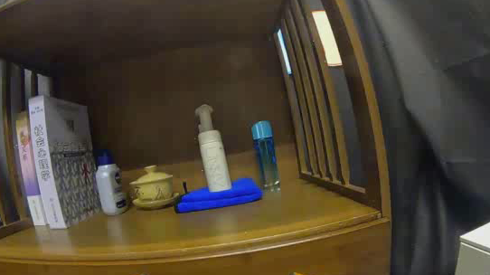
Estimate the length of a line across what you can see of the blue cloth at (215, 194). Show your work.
True size: about 13.0 cm
Edges: (178, 202), (257, 187)
Size in the image = sqrt((257 - 178)^2 + (202 - 187)^2) = 80 px
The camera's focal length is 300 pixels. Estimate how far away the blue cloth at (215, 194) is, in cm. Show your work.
Distance from the camera = focal length * true size / size in the image = 300 * 13.0 / 80 = 48.8 cm
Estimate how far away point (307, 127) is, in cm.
51.1
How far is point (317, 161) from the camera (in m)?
0.493
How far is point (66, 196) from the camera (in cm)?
45.4
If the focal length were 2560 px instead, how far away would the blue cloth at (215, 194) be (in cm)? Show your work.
Distance from the camera = focal length * true size / size in the image = 2560 * 13.0 / 80 = 416.0 cm
